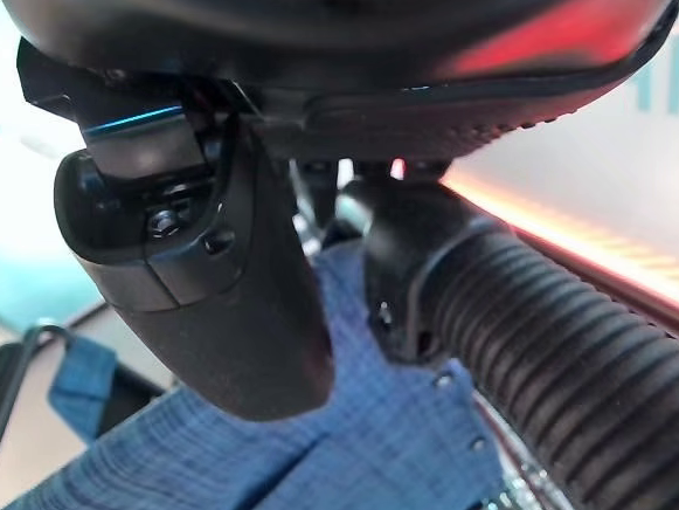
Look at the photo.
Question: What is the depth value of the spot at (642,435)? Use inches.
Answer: 2.6in

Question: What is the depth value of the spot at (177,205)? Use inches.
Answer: 2.3in

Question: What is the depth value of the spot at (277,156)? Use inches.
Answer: 3.3in

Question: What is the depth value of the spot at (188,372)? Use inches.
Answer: 2.8in

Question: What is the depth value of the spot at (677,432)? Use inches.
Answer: 2.5in

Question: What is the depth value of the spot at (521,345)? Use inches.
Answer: 3.5in

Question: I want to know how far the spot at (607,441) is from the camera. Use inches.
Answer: 2.7in

